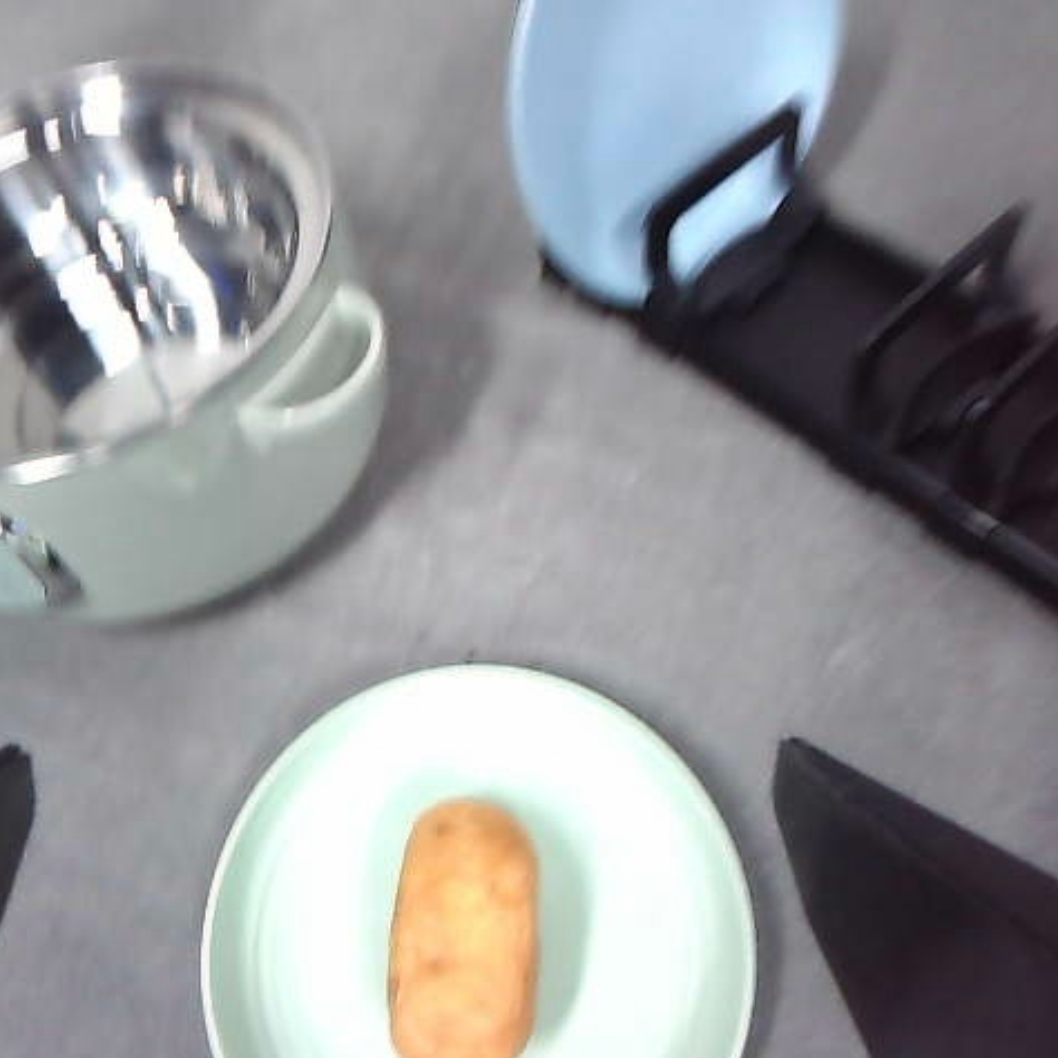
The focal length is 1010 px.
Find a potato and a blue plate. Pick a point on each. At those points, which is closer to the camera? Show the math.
Potato: pixel (465, 909), depth ≈ 34.0 cm
Blue plate: pixel (630, 90), depth ≈ 48.5 cm
Depths: 34.0 < 48.5
Answer: potato
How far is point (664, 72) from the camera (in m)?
0.491
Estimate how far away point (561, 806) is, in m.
0.399
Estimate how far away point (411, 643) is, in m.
0.458
